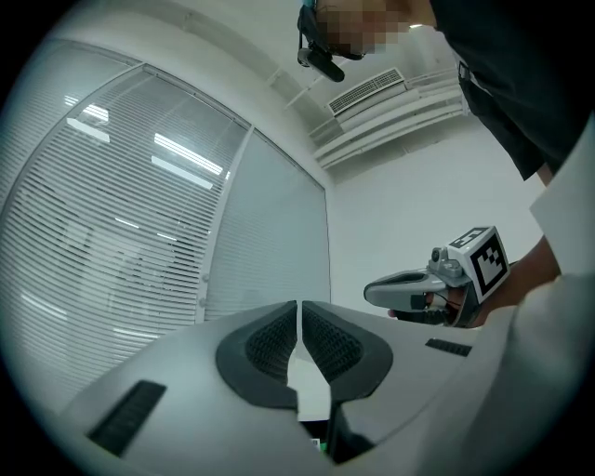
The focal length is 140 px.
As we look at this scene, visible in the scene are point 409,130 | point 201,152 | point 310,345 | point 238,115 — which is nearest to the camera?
point 310,345

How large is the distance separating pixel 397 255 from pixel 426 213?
1.522 feet

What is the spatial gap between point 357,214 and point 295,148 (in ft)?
2.943

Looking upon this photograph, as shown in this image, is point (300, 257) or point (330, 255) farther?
point (330, 255)

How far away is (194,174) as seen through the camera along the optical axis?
21.65 inches

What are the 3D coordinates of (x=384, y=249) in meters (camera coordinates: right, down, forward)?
(0.766, 0.136, 1.139)

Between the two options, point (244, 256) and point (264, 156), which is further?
point (264, 156)

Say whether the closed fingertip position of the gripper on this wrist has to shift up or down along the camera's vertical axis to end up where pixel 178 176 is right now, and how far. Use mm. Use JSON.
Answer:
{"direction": "up", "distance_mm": 318}

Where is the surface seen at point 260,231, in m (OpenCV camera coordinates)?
(-0.217, -0.020, 0.783)

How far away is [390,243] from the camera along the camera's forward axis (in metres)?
1.116

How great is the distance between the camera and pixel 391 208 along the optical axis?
1.187 meters

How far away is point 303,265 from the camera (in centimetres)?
100.9

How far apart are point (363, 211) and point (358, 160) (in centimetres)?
73.7

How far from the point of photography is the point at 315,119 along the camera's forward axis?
1572 mm

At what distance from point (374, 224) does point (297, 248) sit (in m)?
0.816

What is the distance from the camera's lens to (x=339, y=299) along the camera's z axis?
1241mm

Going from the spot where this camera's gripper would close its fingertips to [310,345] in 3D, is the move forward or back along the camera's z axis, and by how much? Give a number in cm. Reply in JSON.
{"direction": "back", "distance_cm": 2.3}

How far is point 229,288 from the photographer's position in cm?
60.0

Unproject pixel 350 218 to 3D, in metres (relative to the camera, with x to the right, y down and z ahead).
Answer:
(0.551, -0.165, 1.427)

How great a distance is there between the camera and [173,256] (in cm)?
45.1

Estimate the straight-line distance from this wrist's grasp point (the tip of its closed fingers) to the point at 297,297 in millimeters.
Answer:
887

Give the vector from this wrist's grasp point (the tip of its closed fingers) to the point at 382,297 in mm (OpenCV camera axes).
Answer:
(95, 25, 39)

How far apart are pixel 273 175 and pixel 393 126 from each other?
4.403 ft

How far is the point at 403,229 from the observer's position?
3.529 ft

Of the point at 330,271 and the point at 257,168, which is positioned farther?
the point at 330,271

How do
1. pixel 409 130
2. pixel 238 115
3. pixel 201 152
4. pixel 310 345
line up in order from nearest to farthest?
pixel 310 345 < pixel 201 152 < pixel 238 115 < pixel 409 130

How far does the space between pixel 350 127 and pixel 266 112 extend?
3.090ft
